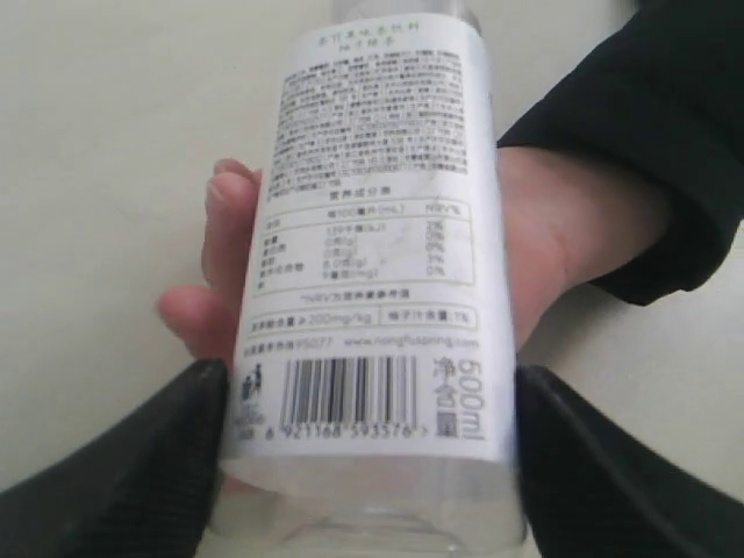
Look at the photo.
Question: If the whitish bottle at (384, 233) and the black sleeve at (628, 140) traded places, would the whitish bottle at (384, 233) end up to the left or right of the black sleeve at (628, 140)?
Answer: right

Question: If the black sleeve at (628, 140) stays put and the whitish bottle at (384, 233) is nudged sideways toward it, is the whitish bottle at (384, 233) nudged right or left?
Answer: right

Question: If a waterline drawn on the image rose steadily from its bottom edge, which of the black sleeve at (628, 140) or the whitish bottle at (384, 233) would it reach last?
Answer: the black sleeve

